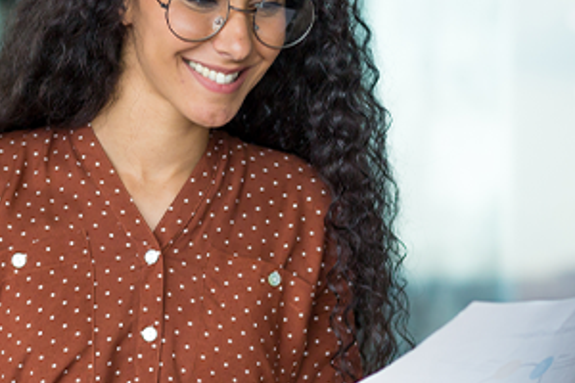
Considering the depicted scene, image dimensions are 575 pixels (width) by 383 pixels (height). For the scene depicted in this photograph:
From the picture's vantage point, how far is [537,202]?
11.1 ft

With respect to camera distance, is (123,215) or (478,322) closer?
(478,322)

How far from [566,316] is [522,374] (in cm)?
7

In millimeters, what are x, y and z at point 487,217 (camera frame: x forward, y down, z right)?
(3414, 72, 560)

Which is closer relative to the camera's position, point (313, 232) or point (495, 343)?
point (495, 343)

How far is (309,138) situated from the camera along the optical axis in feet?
5.69

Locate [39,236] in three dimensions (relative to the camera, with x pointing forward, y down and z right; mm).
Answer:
(1433, 54, -299)

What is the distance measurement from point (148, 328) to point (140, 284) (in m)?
0.06

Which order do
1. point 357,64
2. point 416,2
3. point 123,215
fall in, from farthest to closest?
point 416,2, point 357,64, point 123,215

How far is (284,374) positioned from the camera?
1539mm

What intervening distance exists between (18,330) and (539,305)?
2.32 ft

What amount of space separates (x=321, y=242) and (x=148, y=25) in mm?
364

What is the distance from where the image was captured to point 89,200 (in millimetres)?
1484

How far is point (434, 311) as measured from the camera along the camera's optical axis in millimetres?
3426

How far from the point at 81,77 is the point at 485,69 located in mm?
2021

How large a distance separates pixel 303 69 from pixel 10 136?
0.44 m

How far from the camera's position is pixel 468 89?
342 centimetres

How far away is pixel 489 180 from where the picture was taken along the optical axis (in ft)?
11.2

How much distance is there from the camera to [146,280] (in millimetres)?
1437

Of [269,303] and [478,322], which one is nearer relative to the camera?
[478,322]

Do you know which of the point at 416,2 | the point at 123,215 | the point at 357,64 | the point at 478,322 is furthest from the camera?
the point at 416,2

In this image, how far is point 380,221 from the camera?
1.64 m

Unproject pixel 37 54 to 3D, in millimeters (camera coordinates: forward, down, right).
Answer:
(1593, -184, -336)
